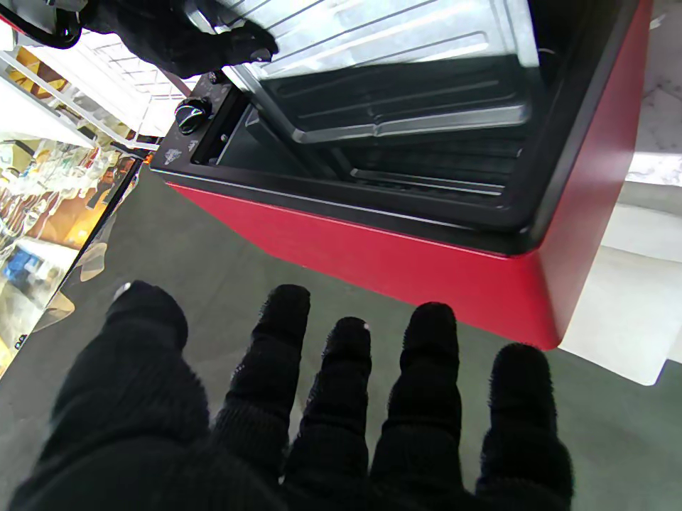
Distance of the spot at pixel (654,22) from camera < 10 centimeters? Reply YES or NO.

NO.

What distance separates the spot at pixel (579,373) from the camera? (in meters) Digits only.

0.486

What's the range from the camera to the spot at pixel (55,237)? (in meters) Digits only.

1.574

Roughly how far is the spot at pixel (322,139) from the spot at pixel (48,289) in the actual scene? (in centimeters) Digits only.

153.7

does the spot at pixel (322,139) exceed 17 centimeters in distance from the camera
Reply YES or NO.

YES.

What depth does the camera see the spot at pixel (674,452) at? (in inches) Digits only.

16.6

